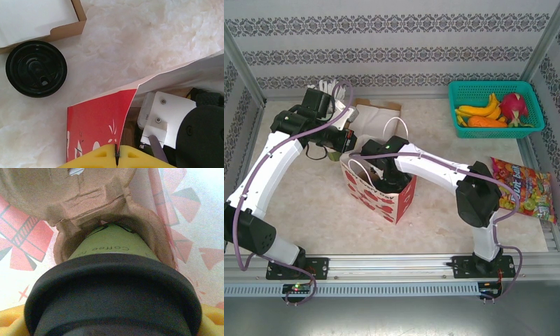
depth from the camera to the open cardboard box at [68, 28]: 31.7cm
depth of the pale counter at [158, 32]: 41.6cm
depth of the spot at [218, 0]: 48.5cm
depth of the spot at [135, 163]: 7.2cm
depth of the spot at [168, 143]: 18.0cm
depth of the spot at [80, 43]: 36.2cm
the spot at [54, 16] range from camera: 33.6cm
